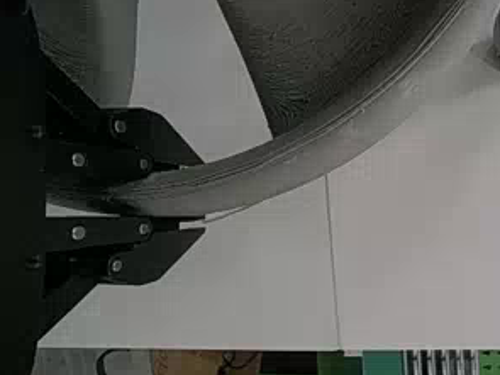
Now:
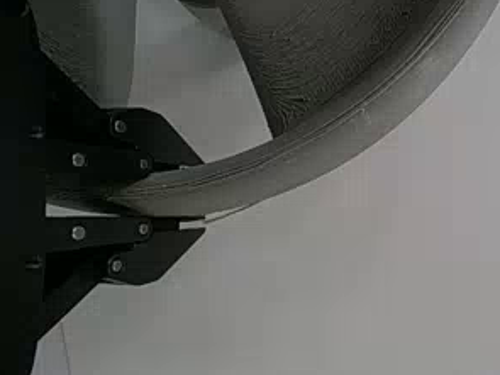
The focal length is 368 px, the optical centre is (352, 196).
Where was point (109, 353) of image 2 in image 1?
[363, 280]
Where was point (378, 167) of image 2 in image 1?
out of view
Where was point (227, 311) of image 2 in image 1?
[459, 264]
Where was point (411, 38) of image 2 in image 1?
on the gripper
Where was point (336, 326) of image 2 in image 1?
out of view
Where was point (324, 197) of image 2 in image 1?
out of view
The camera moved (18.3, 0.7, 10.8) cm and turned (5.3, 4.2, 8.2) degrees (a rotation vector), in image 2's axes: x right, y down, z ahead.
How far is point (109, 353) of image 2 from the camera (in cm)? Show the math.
Match in image 1: (363, 280)
Lens distortion: small
Without the rotation = (363, 280) rotated by (-5.3, -4.2, -8.2) degrees = (351, 316)
Shift in x = 351 − 109 = 242 px
Pixels from centre = 351 − 352 = -1 px
Depth = (focal length × move right − pixels from centre × move ahead) ÷ shift = (368 × 18.3 − (-1) × 10.8) ÷ 242 = (6734.4 − (-10.8)) ÷ 242 = 6745.2 ÷ 242 = 27.9 cm
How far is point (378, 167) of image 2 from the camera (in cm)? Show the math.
Match in image 1: out of view, so can't triangulate
Depth ≈ 25.7 cm
